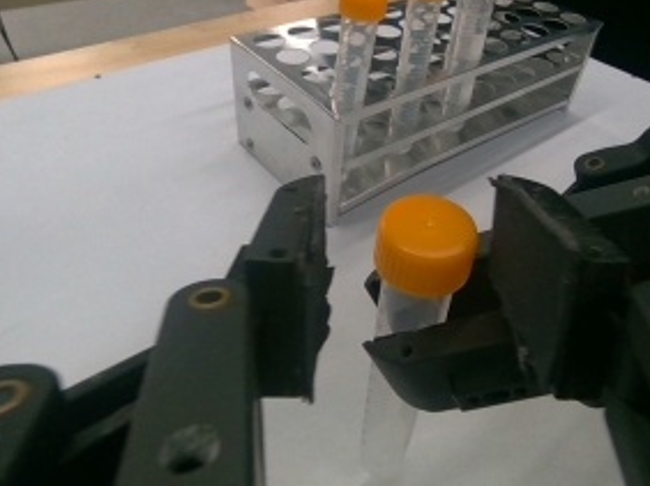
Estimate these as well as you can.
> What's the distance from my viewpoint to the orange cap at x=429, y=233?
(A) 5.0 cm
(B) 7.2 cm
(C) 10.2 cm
(C) 10.2 cm
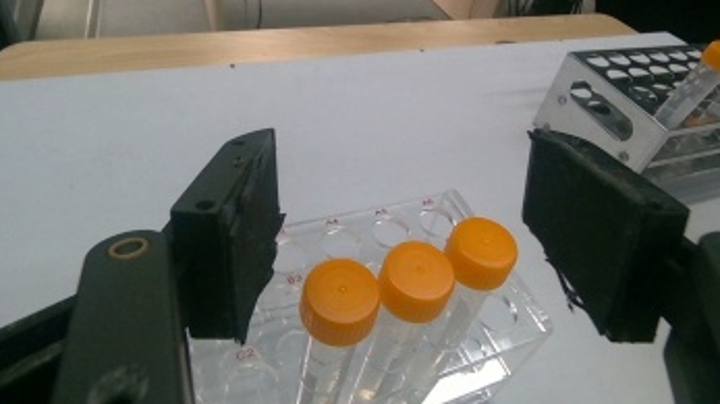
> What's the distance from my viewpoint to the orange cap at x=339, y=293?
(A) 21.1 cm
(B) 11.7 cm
(B) 11.7 cm
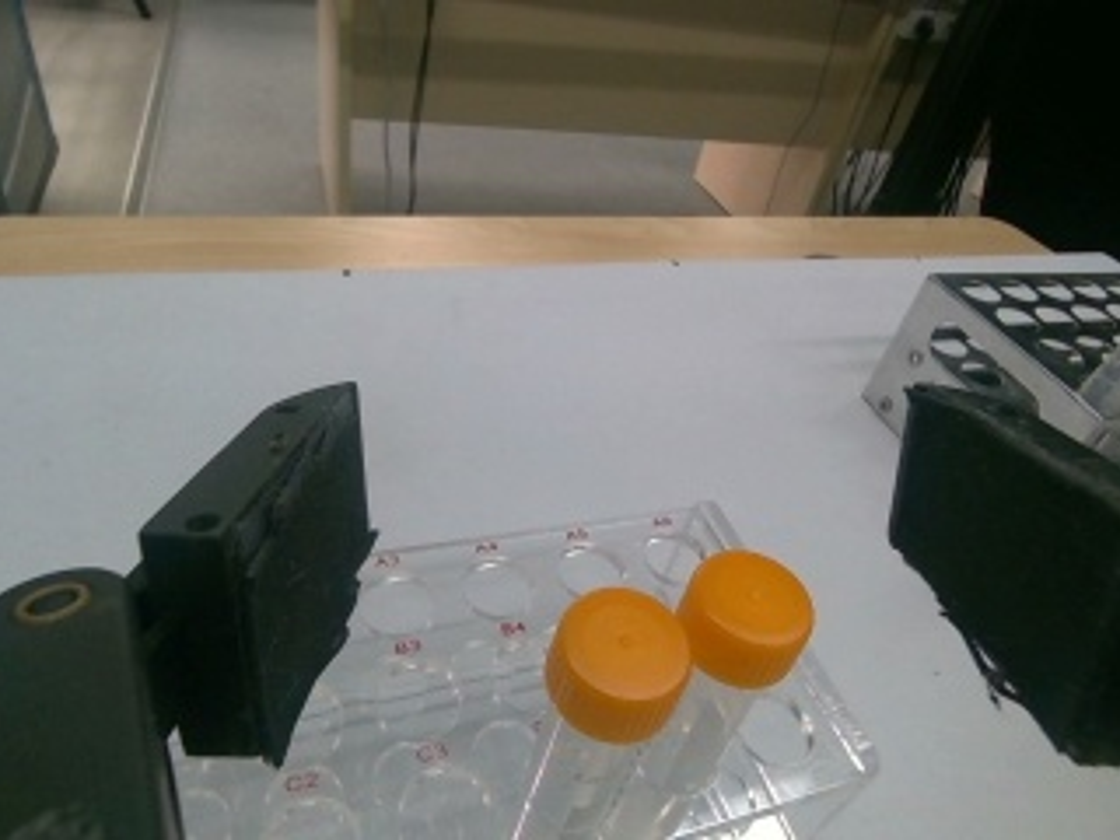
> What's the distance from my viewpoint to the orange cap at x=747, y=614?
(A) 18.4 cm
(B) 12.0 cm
(B) 12.0 cm
